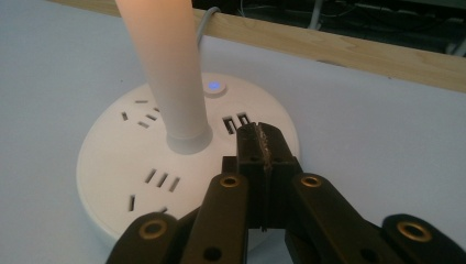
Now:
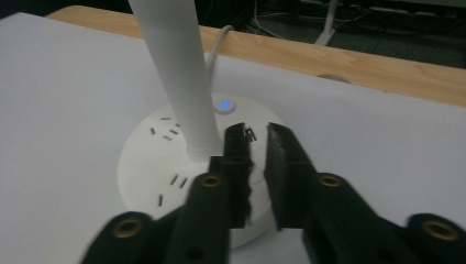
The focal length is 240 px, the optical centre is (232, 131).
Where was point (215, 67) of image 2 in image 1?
[202, 48]
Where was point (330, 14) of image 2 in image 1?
[316, 9]
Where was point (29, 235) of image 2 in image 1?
out of view
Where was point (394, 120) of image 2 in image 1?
[402, 108]
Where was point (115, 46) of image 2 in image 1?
[86, 24]
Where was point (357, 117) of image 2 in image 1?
[362, 104]
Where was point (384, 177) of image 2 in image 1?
[397, 171]
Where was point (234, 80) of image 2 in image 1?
[223, 63]
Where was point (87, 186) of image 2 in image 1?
[42, 185]
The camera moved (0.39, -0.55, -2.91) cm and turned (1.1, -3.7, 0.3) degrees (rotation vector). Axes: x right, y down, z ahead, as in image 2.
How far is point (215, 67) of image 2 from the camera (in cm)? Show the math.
In image 1: (202, 48)
Lens distortion: small
Without the rotation = (202, 48) rotated by (-1.1, 3.7, -0.3) degrees = (217, 54)
Parallax in y = 54 - 67 = -13 px
Pixels from centre = 54 - 131 = -77 px
Depth = (focal length * move down - pixels from centre * move ahead) / parallax = (240 * (-0.55) - (-77) * (-2.91)) / (-13) = (-132 - 224.07) / (-13) = -356.07 / (-13) = 27.4 cm
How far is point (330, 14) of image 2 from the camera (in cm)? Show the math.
In image 1: (316, 9)
Lens distortion: small
Without the rotation = (316, 9) rotated by (-1.1, 3.7, -0.3) degrees = (332, 11)
Parallax in y = 11 - 14 = -3 px, too small to triangulate
Estimated depth ≈ 139.4 cm
